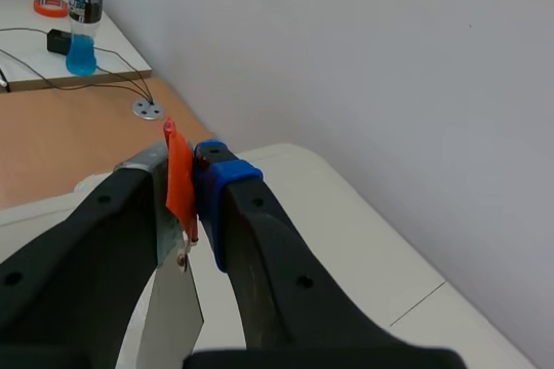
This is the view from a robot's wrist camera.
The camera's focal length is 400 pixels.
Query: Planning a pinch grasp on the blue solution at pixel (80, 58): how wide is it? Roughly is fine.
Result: around 6 centimeters
